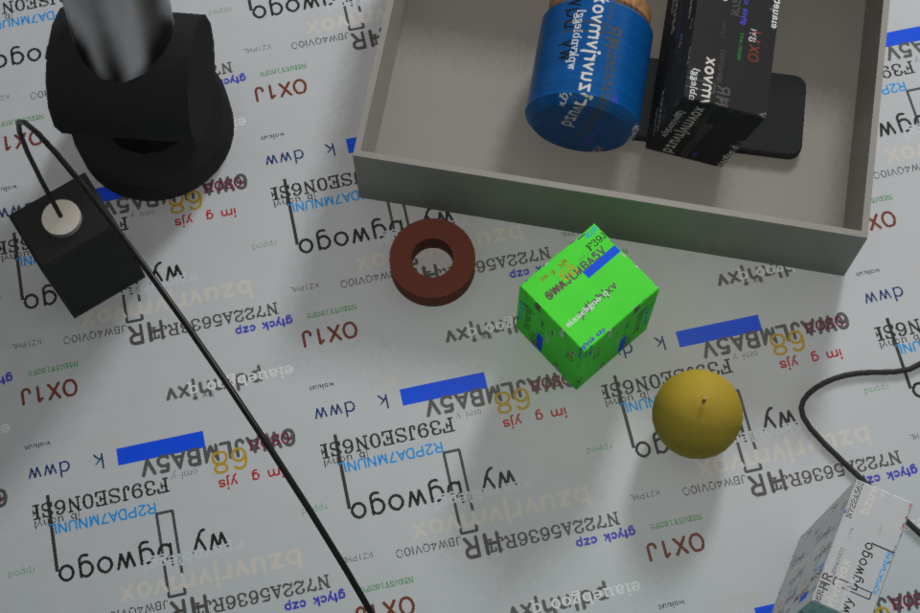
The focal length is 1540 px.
Work out how far point [663, 237] is from the jar near [590, 73].
About 13.8cm, straight-line.
Work out how far point [564, 116] is from the box near [585, 306].
About 16.3cm, straight-line.
Work out how far point [757, 311] is from point [660, 114].
About 16.8cm, straight-line.
Work out how far point [47, 233] is from point [79, 21].
About 15.0cm, straight-line.
Does the gap between the lens and the jar near [590, 73] exceed 280cm? Reply YES or NO.
NO
what is distance of point [663, 237] to the camera
That's 117.9cm.
What distance is the box near [585, 306] from the camera at?
Roughly 108.6cm from the viewpoint.
Along the viewing direction, how far away is point [564, 116]?
I'd estimate 116.4cm.
